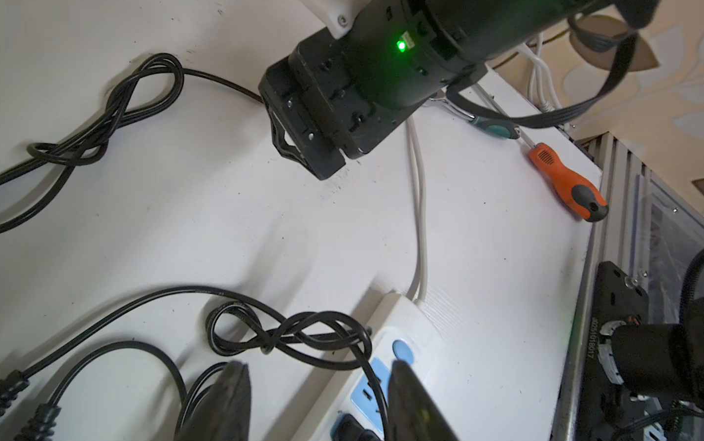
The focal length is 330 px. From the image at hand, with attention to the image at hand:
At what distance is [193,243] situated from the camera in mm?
244

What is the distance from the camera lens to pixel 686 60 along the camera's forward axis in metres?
0.44

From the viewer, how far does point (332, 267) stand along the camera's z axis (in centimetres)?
28.9

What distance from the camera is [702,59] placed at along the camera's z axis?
42.9 cm

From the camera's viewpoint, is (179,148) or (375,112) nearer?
(375,112)

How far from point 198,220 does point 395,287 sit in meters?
0.18

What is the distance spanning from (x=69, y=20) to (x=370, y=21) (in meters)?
0.27

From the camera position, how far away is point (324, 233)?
293 millimetres

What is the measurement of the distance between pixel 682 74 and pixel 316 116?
518mm

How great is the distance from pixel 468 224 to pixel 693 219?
1.419 ft

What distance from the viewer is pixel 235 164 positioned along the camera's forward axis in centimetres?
27.3

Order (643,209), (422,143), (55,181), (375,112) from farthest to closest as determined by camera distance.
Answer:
(643,209), (422,143), (55,181), (375,112)

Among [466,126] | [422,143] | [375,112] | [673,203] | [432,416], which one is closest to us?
[432,416]

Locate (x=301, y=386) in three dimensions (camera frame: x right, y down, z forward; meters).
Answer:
(-0.039, 0.114, 0.254)

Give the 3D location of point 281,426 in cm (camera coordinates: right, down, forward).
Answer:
(-5.1, 13.5, 24.2)

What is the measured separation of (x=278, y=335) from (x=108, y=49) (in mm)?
260

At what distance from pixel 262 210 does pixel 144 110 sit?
0.401 feet

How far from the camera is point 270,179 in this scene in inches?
11.19

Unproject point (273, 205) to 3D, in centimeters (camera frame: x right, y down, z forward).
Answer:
(-6.9, -1.3, 27.9)

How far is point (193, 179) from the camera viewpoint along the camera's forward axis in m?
0.26

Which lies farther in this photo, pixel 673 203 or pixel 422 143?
pixel 673 203

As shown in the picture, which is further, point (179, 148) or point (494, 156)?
point (494, 156)

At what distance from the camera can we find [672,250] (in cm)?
50.4
